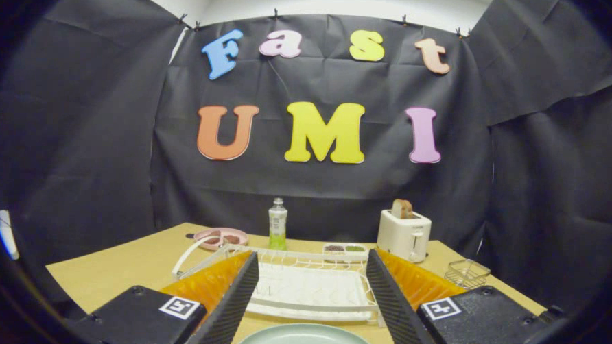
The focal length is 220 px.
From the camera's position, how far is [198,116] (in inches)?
38.40

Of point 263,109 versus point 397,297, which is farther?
point 263,109

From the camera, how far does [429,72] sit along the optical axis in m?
0.910

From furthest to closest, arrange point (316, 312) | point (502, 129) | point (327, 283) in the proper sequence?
point (502, 129)
point (327, 283)
point (316, 312)

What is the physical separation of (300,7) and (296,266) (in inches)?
57.84

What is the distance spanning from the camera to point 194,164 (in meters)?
0.952

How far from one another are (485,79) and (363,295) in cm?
128.0

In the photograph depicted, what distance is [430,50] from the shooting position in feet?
2.957

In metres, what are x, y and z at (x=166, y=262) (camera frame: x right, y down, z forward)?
(-0.397, 0.292, 0.478)

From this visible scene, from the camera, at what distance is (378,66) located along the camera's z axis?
0.929m

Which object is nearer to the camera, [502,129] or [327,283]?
[327,283]

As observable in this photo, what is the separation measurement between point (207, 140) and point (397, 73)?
99.3 cm

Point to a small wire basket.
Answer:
(468, 272)

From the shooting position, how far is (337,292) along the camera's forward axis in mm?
415

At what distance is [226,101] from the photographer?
3.155 ft

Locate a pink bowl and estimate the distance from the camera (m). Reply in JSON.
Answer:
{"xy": [220, 236], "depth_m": 0.738}

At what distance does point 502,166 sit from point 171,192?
1.618 metres

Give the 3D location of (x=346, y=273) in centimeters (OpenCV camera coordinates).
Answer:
(10.2, 30.2, 51.2)

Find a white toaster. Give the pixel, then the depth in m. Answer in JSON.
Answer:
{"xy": [404, 234], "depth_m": 0.584}

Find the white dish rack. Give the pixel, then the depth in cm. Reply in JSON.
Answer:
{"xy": [311, 289], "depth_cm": 43.0}

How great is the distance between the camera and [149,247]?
1.802 feet

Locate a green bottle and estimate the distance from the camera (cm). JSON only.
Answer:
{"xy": [278, 224], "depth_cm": 68.0}

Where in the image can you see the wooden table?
(119, 272)
